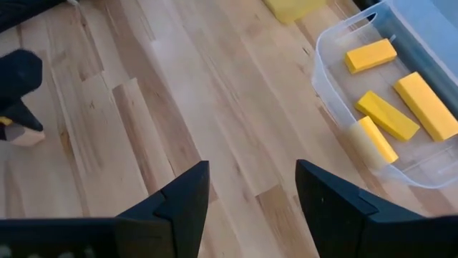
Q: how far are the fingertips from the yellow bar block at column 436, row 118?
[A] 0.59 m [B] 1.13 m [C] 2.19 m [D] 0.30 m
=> [D] 0.30 m
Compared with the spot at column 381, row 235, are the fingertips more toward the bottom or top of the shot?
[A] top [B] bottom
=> [A] top
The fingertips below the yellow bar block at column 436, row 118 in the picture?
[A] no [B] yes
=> [B] yes
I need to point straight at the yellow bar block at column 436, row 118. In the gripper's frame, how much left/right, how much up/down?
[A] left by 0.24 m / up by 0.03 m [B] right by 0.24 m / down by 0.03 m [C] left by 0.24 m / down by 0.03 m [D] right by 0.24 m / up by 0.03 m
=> [B] right by 0.24 m / down by 0.03 m
